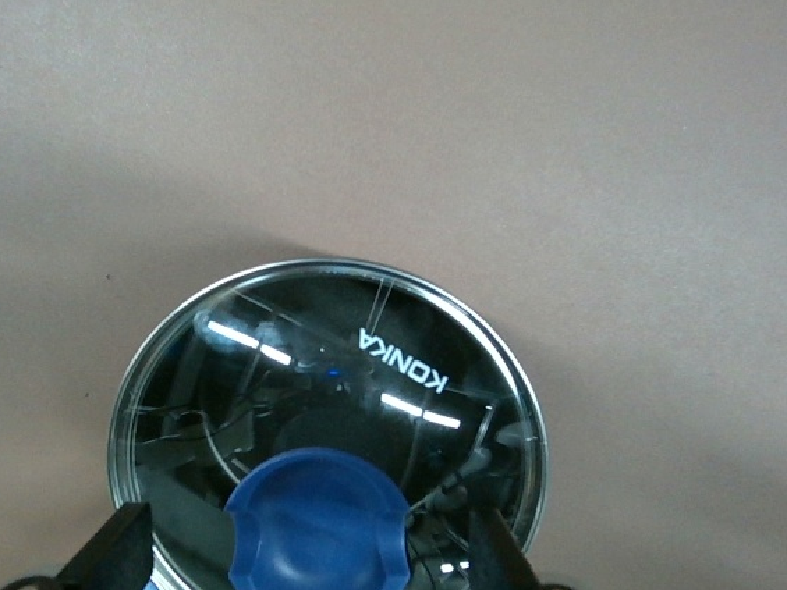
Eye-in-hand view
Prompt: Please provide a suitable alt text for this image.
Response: A transparent, round lid with a blue knob rests on a plain, brownish surface between two dark gripper fingers.

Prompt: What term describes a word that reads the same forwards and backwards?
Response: A palindrome

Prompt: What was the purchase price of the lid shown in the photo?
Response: The photo cannot show its price.

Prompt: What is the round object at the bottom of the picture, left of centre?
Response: A glass lid with a knob

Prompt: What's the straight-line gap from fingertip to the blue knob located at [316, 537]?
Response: I'd put it at 0.4 cm.

